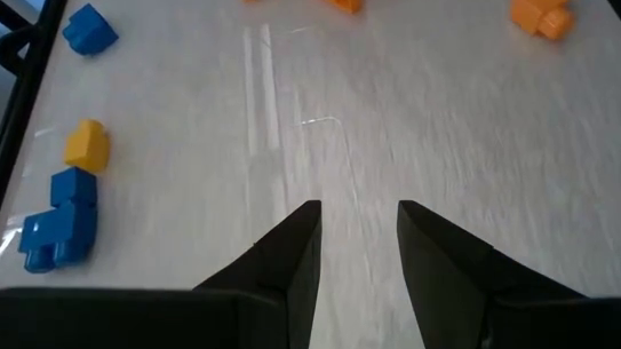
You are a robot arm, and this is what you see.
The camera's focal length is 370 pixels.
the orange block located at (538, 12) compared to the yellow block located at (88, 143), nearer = orange block
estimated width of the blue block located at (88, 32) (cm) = 6.1
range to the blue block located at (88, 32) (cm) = 51.0
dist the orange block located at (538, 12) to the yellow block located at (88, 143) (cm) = 49.4
